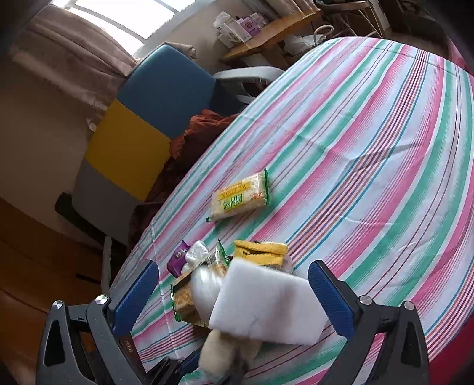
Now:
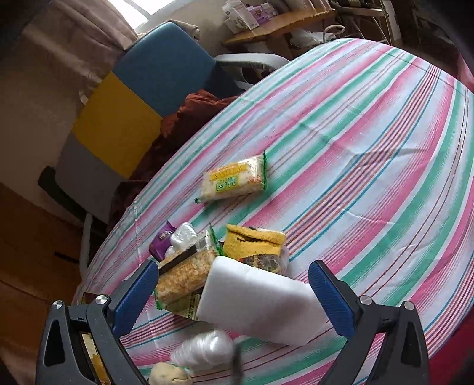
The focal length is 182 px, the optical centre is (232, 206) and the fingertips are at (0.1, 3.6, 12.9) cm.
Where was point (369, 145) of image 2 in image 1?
[364, 148]
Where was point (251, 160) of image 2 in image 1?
[254, 177]
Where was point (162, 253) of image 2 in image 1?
[179, 270]
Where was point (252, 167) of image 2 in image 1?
[255, 185]
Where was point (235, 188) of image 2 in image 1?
[241, 206]
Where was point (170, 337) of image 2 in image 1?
[190, 346]
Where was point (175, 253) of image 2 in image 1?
[190, 270]
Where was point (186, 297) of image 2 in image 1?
[201, 308]
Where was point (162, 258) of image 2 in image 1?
[179, 274]
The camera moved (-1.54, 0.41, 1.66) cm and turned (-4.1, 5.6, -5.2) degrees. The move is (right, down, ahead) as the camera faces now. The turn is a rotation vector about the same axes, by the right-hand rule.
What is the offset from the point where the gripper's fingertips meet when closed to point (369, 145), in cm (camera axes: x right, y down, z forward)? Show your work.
In image 1: (364, 148)
Lens distortion: too large to triangulate
Estimated depth ≈ 16.0 cm
Right of the camera ≈ 16.0 cm
Down from the camera ≈ -7.2 cm
Offset = (right, down, depth) - fingertips = (16.0, -7.2, 16.0) - (0.1, 3.6, 12.9) = (15.9, -10.8, 3.1) cm
Would the fingertips close on that exact spot? no
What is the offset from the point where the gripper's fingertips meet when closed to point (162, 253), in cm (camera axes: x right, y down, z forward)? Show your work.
In image 1: (179, 270)
Lens distortion: small
Without the rotation = (179, 270) rotated by (4.1, -5.6, 5.2) degrees = (155, 252)
Shift in x = 155 - 162 = -7 px, too small to triangulate
Estimated depth ≈ 23.6 cm
Right of the camera ≈ -9.8 cm
Down from the camera ≈ 6.5 cm
Offset = (right, down, depth) - fingertips = (-9.8, 6.5, 23.6) - (0.1, 3.6, 12.9) = (-9.9, 2.9, 10.7) cm
Would the fingertips close on that exact spot? no
